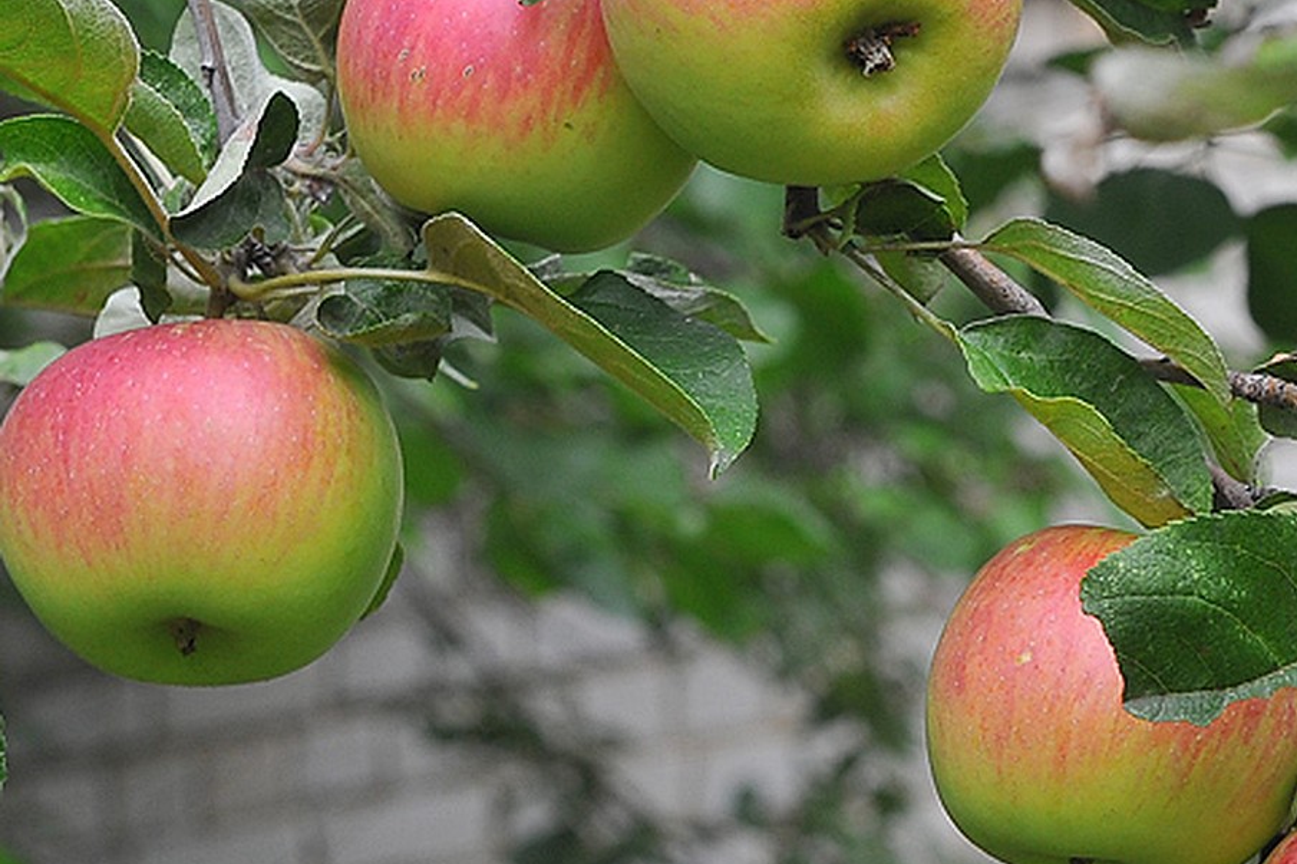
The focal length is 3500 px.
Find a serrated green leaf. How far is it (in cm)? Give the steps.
Pixel: (617, 336)
Edge pixels: (428, 226), (755, 418)
Size in pixels = sqrt((755 - 428)^2 + (418 - 226)^2) = 379 px
Real size: about 7.0 cm
Distance = focal length * real size / size in pixels = 3500 * 7.0 / 379 = 64.6 cm
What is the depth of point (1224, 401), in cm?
64.7
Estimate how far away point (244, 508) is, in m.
0.66
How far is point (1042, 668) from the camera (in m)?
0.66
